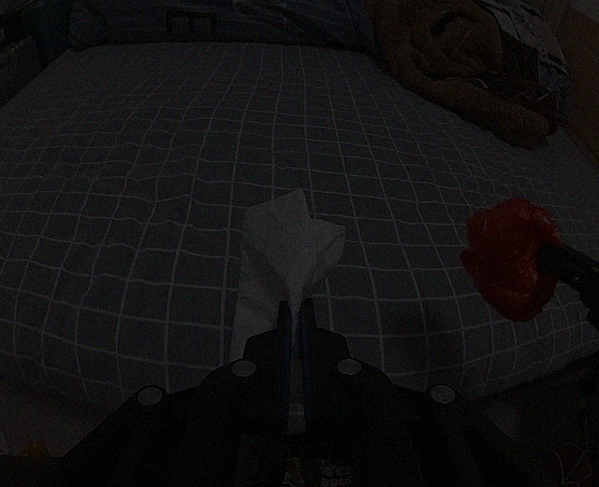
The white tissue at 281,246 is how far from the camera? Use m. Approx. 0.13 metres.
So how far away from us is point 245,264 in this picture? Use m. Approx. 0.13 metres.
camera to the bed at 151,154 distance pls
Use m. Approx. 0.37 metres.
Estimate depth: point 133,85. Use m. Approx. 0.49 metres.
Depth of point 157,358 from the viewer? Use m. Approx. 0.23 metres.
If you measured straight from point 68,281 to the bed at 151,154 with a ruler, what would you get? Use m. Approx. 0.21 metres.
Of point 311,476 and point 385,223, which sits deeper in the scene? Point 311,476.
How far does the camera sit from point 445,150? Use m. Approx. 0.49 metres.
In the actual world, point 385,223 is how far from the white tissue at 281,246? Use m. Approx. 0.25 metres.
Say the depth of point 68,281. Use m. Approx. 0.24 metres.
